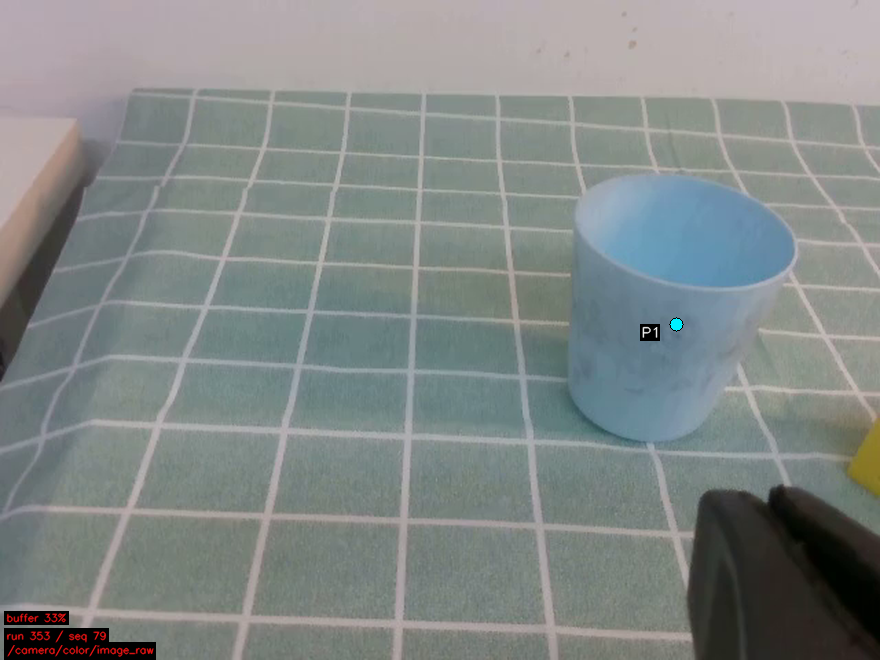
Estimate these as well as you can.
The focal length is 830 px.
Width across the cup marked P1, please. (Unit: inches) Approximately 2.7 inches.
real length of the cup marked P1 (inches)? Approximately 4.2 inches.
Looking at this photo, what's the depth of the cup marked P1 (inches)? Approximately 11.7 inches.
